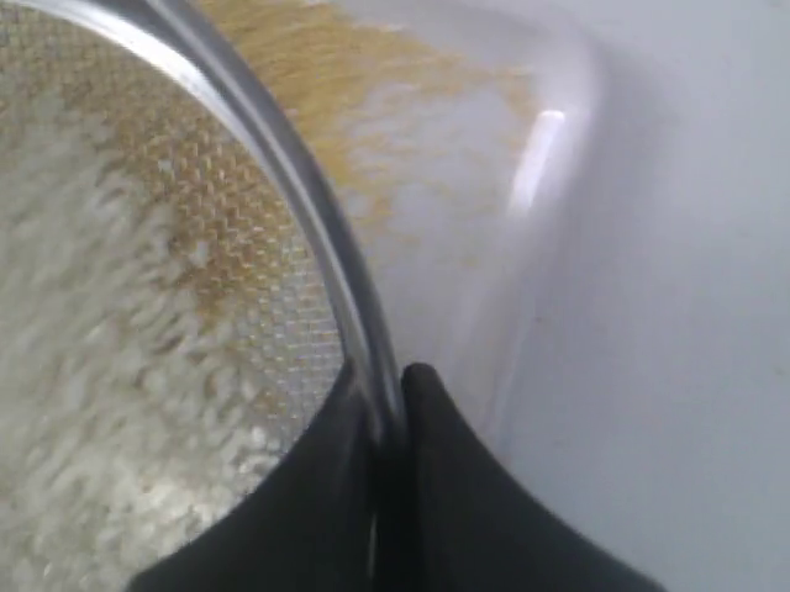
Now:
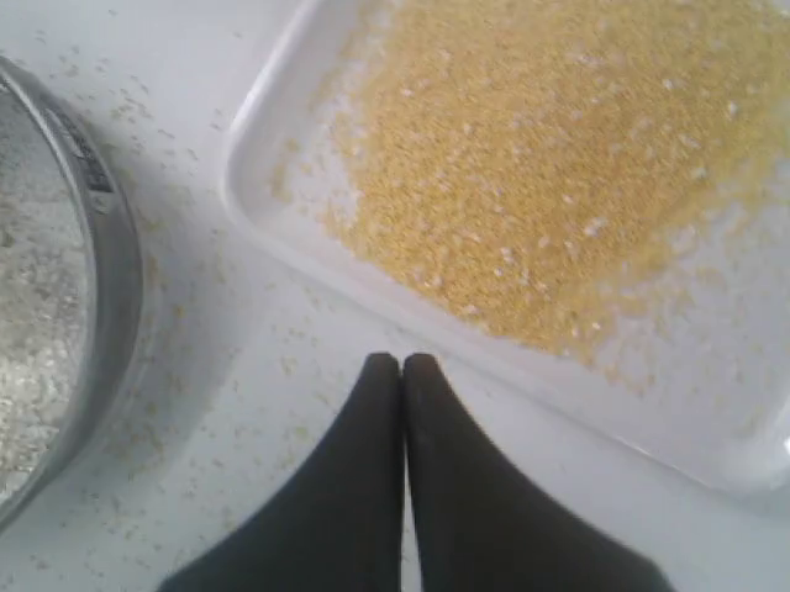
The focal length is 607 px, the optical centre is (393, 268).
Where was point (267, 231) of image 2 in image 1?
out of view
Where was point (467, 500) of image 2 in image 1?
on the gripper
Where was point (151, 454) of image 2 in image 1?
out of view
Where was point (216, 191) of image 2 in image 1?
out of view
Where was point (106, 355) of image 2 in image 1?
out of view
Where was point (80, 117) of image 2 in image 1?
out of view
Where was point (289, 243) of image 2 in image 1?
out of view
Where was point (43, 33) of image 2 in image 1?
out of view
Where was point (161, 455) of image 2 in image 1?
out of view
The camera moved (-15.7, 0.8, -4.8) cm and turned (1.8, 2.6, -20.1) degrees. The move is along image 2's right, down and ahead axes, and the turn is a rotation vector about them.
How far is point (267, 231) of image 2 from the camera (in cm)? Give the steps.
Same point in image 1: out of view, so can't triangulate
Depth by eye ≈ 24.3 cm
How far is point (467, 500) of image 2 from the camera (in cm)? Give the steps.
Same point in image 1: it moves with the camera, so can't triangulate
Depth by eye ≈ 7.8 cm
